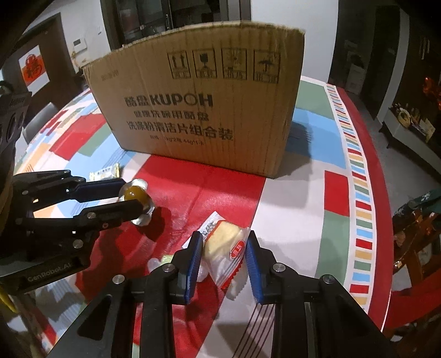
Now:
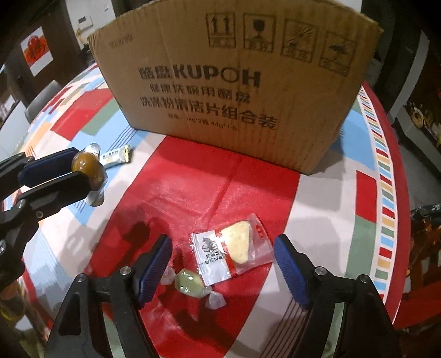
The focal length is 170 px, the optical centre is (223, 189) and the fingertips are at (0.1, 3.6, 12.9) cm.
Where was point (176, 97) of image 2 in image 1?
[155, 121]
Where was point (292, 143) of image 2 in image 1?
[250, 151]
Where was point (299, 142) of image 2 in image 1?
[255, 149]
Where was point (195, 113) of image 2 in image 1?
[170, 133]
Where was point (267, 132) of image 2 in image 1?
[227, 143]
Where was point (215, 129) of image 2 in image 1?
[187, 146]
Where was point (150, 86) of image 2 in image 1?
[134, 112]
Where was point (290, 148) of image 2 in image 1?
[249, 155]
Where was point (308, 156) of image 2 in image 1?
[266, 161]
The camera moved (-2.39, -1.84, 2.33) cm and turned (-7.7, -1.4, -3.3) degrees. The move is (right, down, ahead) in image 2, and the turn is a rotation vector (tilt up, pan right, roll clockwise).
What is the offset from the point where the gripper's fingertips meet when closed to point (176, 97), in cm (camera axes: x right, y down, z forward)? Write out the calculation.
Match in image 1: (155, 121)
Lens distortion: too large to triangulate
Depth by eye ≈ 12.6 cm
Right of the camera ≈ -3.9 cm
Down from the camera ≈ -7.9 cm
Offset = (right, down, depth) - fingertips = (-3.9, -7.9, 12.6) - (0.1, 3.6, 12.9) = (-4.0, -11.5, -0.3) cm
Between the fingers? no
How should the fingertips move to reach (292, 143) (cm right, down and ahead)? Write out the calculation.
Match in image 1: (250, 151)
Lens distortion: too large to triangulate
Depth by eye ≈ 12.5 cm
Right of the camera ≈ 5.6 cm
Down from the camera ≈ -3.7 cm
Offset = (right, down, depth) - fingertips = (5.6, -3.7, 12.5) - (0.1, 3.6, 12.9) = (5.5, -7.3, -0.4) cm
Between the fingers? no
